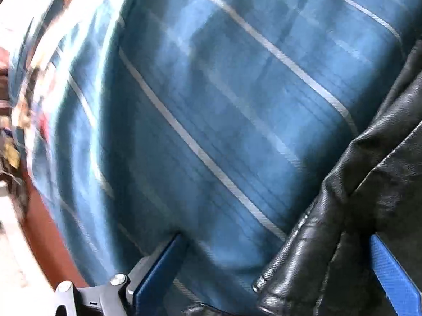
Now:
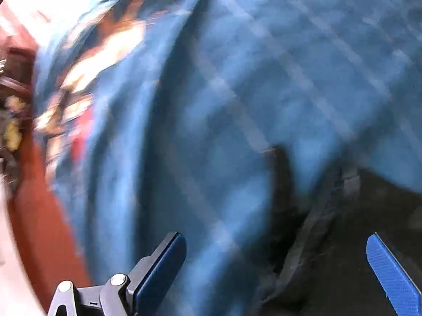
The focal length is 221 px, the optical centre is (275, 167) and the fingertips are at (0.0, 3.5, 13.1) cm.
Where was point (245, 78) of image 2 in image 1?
out of view
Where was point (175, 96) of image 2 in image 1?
[147, 28]
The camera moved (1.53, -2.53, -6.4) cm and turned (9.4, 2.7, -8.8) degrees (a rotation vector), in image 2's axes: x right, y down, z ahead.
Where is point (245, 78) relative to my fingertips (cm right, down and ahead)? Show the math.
Same point in image 1: out of view, so can't triangulate
Depth ≈ 19.0 cm
Right of the camera ≈ -2.7 cm
Down from the camera ≈ -8.2 cm
From the fingertips = (right, down, depth) − fingertips = (-2.7, -8.2, 19.0) − (0.0, 3.5, 13.1) = (-2.7, -11.7, 5.9) cm
If I closed now, would that point be between the fingertips? no
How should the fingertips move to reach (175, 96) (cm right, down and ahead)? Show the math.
Same point in image 1: (147, 28)
Lens distortion: too large to triangulate
Depth ≈ 18.3 cm
Right of the camera ≈ -9.3 cm
Down from the camera ≈ -6.6 cm
From the fingertips = (right, down, depth) − fingertips = (-9.3, -6.6, 18.3) − (0.0, 3.5, 13.1) = (-9.3, -10.1, 5.2) cm
If I closed now, would that point be between the fingertips? no
